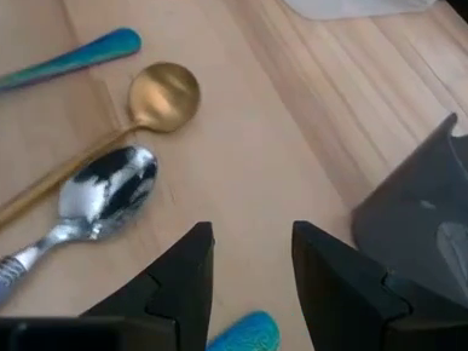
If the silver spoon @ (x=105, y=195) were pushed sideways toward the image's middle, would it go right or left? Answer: right
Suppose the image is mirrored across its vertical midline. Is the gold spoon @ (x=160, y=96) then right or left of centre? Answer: right
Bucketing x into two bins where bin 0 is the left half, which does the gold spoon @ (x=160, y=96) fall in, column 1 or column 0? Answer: column 0
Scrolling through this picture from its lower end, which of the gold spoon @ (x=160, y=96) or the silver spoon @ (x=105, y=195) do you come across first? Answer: the silver spoon
